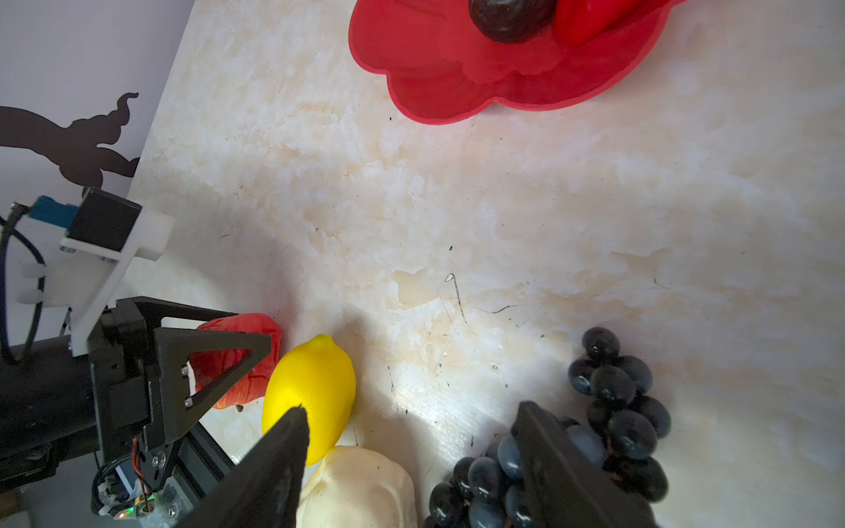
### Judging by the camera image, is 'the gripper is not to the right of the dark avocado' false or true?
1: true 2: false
1

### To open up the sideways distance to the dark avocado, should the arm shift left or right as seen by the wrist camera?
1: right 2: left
2

